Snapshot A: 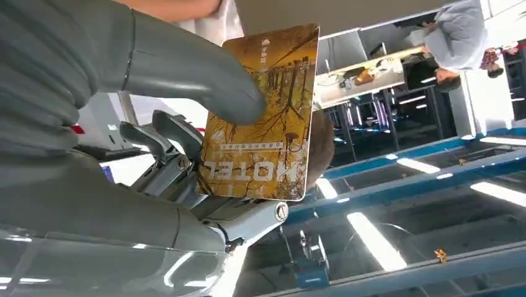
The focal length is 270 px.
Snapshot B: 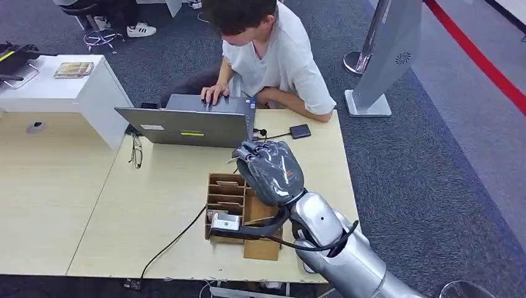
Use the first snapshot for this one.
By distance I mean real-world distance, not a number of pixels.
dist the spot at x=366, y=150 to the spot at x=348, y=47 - 3.50 metres
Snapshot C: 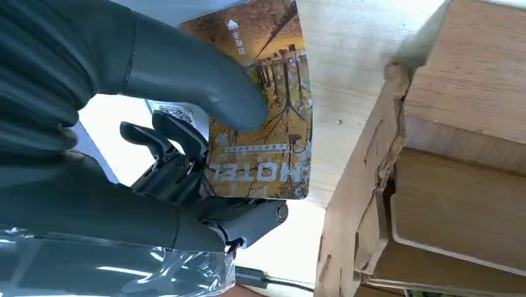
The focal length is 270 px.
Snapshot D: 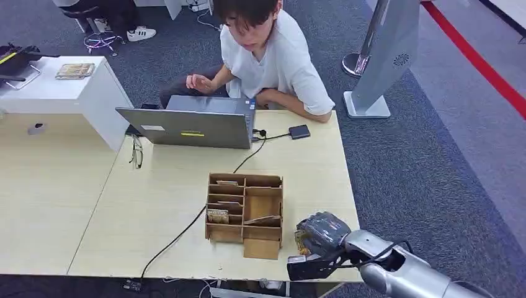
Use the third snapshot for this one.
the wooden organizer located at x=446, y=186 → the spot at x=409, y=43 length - 0.07 metres
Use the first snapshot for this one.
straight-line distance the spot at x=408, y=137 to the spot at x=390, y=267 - 3.95 metres
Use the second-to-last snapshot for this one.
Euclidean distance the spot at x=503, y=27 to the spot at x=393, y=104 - 0.05 metres
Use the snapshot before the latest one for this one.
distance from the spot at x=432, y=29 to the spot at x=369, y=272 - 0.11 metres
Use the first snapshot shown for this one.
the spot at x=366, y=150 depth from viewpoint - 5.58 metres
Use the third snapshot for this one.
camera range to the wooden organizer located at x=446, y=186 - 0.13 metres
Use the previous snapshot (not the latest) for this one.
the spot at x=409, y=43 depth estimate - 0.13 metres
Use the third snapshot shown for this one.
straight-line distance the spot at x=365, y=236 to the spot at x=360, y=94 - 0.08 metres
